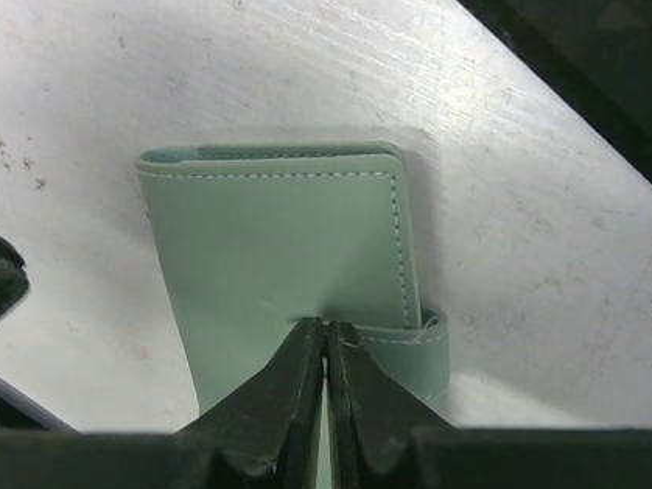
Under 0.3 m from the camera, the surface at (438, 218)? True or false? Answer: True
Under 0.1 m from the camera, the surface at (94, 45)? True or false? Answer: False
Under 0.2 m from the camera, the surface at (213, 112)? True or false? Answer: True
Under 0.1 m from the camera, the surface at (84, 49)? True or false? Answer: False
